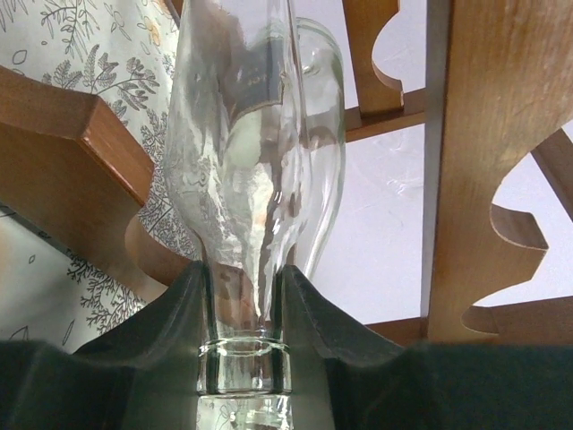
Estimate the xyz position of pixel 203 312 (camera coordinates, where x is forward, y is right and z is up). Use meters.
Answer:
(0.105, -0.023, -0.027)

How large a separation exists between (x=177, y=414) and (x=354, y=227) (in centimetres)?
45.3

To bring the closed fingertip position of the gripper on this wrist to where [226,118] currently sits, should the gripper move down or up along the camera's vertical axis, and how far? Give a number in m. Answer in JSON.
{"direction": "up", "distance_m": 0.051}

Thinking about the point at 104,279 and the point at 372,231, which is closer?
the point at 104,279

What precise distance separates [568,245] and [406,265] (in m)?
0.186

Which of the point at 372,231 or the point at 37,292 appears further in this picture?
the point at 372,231

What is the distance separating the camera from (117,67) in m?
0.179

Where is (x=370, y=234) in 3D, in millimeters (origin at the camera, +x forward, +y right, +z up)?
(509, 107, -25)

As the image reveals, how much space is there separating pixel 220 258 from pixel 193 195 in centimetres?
2.2

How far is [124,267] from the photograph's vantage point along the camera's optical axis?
5.00 inches

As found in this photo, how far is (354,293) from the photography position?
0.540m

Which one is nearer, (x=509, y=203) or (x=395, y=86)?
(x=395, y=86)

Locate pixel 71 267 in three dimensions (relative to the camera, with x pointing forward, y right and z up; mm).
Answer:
(121, -71, -17)

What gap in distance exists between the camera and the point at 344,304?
0.546m

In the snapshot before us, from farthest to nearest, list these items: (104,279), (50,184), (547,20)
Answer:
(104,279), (50,184), (547,20)

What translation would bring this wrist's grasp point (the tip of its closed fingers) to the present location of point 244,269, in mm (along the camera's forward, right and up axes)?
(-27, 2, 3)

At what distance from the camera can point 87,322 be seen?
12.3 centimetres

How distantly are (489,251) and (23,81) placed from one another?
0.144 metres

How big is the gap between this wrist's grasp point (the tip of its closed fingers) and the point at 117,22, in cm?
14.2

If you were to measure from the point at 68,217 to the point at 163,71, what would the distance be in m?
0.155

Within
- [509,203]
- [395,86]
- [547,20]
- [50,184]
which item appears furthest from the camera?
[509,203]

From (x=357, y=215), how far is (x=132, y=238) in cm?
40.6

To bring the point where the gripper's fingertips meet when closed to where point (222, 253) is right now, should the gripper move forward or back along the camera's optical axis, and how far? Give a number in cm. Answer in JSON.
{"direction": "back", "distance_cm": 2.7}

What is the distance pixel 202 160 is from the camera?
0.122m

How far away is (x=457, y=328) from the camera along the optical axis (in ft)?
0.671

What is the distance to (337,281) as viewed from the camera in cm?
53.5

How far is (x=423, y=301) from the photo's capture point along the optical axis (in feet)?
0.613
